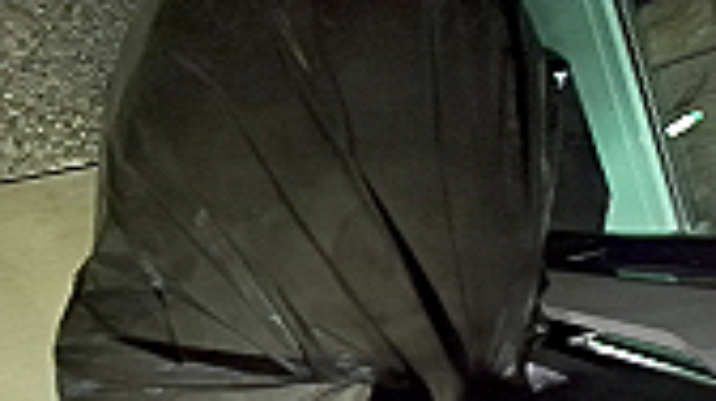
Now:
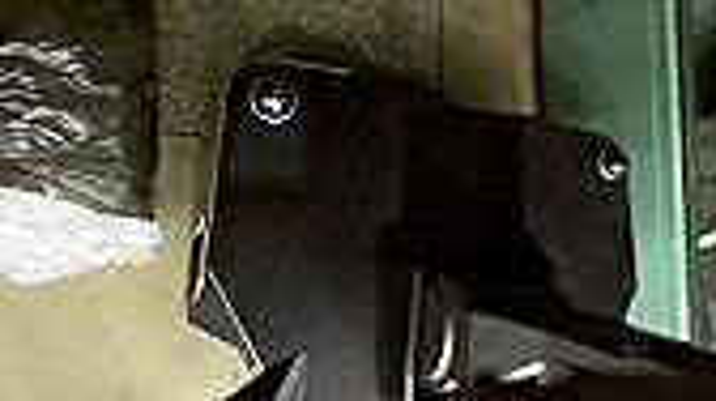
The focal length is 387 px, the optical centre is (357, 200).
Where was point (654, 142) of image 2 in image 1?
[592, 35]
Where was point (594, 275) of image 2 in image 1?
[560, 181]
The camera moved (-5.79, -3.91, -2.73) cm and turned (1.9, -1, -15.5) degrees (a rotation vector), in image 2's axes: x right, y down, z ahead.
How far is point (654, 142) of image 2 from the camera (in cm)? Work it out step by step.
Match in image 1: (592, 35)
Lens distortion: small
With the camera's turn undone = (592, 35) rotated by (-1.9, 1, 15.5) degrees = (633, 117)
Shift in y = 117 - 142 = -25 px
Pixels from centre = 117 - 200 = -83 px
Depth = (focal length · move down - pixels from centre · move ahead) / shift = (387 · (-3.91) - (-83) · (-2.73)) / (-25) = (-1513.17 - 226.59) / (-25) = -1739.76 / (-25) = 69.6 cm
